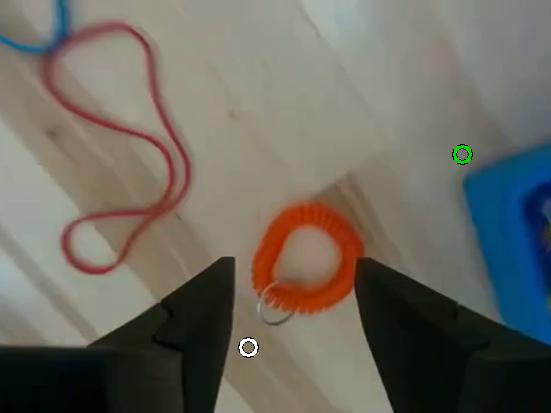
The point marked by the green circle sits 0.172 m from the camera.
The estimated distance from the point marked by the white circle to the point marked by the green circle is 0.139 m.
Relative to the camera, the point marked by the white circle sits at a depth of 0.190 m.
